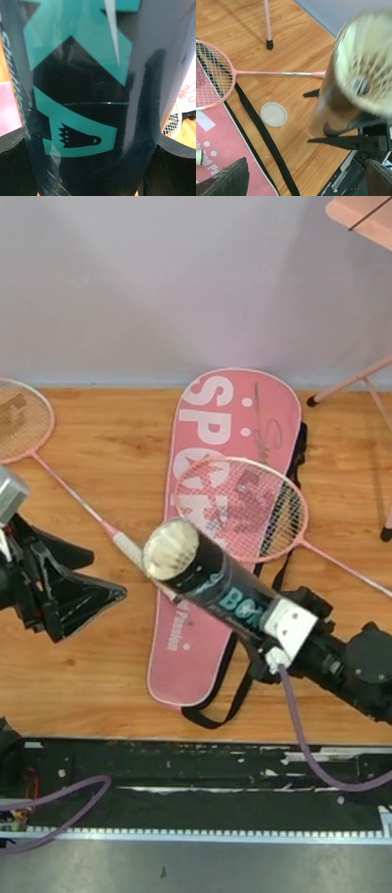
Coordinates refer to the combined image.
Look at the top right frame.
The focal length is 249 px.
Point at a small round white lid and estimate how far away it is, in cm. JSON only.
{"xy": [274, 115], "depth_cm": 59.5}
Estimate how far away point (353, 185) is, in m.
0.593
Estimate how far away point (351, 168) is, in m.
0.613
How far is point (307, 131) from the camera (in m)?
0.613
